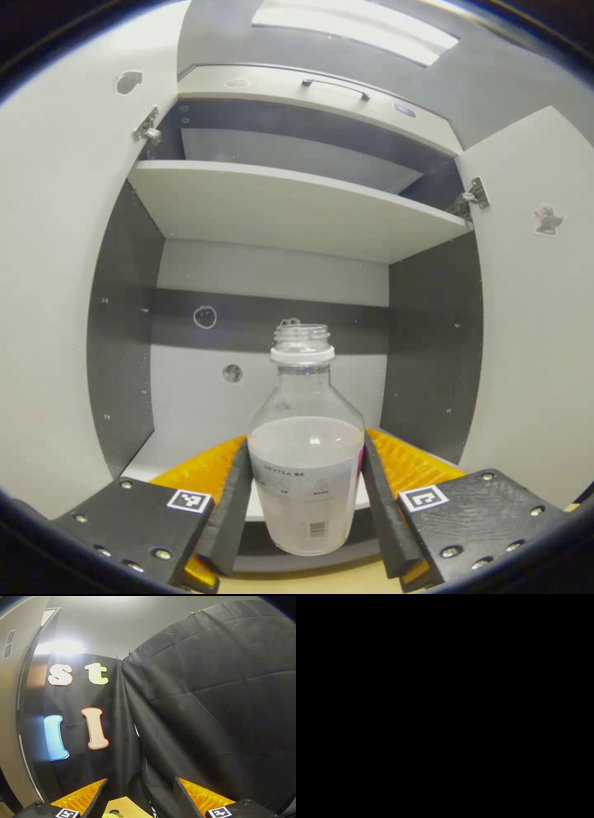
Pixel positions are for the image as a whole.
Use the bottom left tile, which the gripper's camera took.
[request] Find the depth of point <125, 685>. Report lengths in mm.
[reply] Roughly 1069mm.
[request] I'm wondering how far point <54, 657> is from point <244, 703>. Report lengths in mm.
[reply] My estimate is 1173mm.
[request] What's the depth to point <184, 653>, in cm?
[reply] The camera is 66.2cm from point <184, 653>.
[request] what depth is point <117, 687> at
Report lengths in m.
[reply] The depth is 1.050m.
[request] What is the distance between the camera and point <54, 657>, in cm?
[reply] About 71.8cm.
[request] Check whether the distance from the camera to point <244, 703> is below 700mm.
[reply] Yes.
